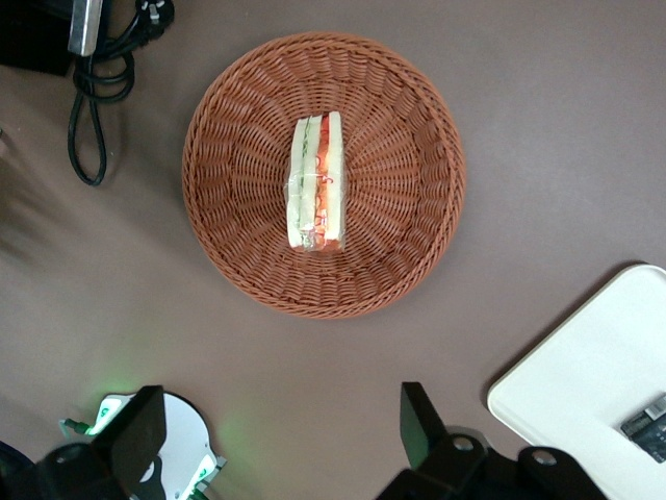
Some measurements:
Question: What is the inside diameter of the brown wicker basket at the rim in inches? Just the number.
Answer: 10.8

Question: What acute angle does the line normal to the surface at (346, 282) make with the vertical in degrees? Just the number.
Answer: 58

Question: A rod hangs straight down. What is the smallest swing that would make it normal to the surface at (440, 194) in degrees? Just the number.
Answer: 63

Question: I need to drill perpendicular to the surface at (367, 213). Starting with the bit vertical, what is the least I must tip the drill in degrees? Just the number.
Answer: 8

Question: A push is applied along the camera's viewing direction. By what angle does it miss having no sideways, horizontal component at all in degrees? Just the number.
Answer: 17

